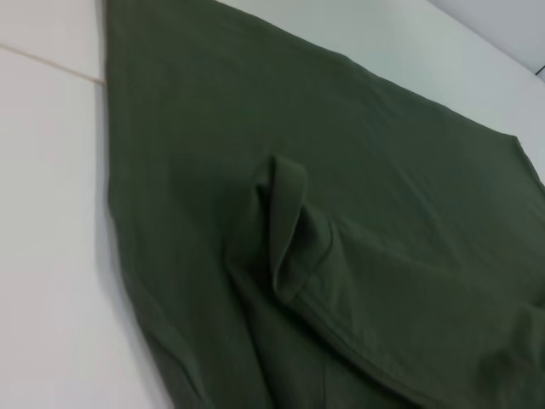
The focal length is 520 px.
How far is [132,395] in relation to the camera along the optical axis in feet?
0.607

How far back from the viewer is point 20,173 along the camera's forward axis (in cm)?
21.8

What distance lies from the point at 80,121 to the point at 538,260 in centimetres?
38.7

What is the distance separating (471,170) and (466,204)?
0.068 metres

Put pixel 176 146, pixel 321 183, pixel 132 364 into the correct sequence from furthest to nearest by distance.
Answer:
pixel 321 183, pixel 176 146, pixel 132 364

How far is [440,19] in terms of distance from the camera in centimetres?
85.3

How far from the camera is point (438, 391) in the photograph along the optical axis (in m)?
0.271

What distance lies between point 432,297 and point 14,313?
0.231 metres

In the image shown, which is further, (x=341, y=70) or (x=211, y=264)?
(x=341, y=70)

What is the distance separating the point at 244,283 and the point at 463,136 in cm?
38.7

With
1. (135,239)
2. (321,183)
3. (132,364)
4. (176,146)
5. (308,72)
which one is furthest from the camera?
(308,72)

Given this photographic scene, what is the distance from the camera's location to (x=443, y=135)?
0.509 m

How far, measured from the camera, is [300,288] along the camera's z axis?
25.3 cm

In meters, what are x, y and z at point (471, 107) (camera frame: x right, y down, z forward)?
(0.248, -0.122, 0.634)

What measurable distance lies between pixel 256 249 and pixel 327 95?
0.691 ft

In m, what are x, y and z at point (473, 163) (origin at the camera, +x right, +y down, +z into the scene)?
(0.200, -0.044, 0.507)

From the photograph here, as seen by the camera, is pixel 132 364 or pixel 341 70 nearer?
pixel 132 364

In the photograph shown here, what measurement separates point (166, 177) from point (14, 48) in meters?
0.100

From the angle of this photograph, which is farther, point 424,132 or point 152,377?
point 424,132

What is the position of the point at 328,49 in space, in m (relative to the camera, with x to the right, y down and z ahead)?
(0.057, -0.147, 0.485)

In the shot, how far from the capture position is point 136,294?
0.692ft

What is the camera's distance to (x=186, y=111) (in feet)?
0.999

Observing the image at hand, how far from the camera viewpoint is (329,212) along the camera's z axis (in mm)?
318
